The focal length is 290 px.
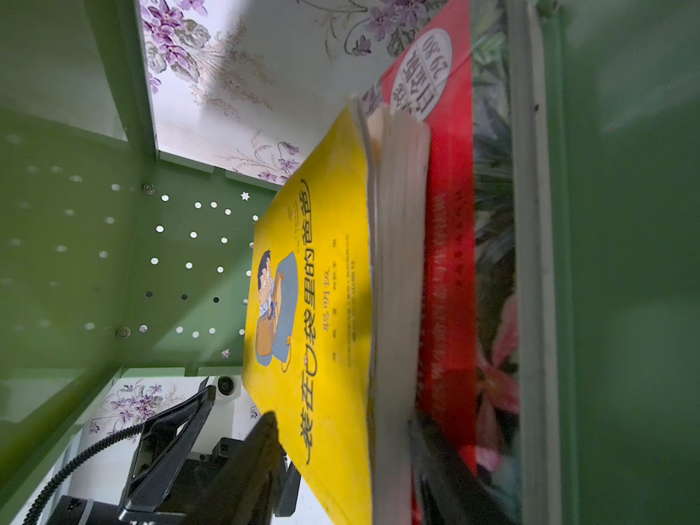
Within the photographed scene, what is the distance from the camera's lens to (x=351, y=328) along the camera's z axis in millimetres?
102

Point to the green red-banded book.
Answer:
(452,254)

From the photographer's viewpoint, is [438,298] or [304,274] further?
[304,274]

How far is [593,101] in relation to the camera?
3.56 inches

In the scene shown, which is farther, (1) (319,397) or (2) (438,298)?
(1) (319,397)

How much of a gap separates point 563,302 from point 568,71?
7.0cm

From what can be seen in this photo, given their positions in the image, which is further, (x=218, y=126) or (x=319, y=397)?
(x=218, y=126)

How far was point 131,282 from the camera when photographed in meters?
0.268

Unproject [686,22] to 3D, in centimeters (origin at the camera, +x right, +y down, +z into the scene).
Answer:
(8.2, -5.5, 7.4)

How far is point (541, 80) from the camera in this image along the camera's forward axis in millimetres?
96

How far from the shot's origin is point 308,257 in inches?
5.68

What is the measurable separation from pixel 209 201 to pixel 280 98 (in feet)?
0.415

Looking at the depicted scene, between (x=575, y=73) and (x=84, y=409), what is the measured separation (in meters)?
0.285

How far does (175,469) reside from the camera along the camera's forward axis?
21.1 cm

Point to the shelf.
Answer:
(29, 228)

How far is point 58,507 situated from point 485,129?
1.273 feet

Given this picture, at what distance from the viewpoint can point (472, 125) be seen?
0.098m

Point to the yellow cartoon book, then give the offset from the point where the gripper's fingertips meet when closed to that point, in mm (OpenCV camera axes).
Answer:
[315,281], offset (-12, -42, 39)

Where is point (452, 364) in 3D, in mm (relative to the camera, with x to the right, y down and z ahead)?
(32, 30, 93)

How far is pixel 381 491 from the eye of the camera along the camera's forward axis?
0.291 feet
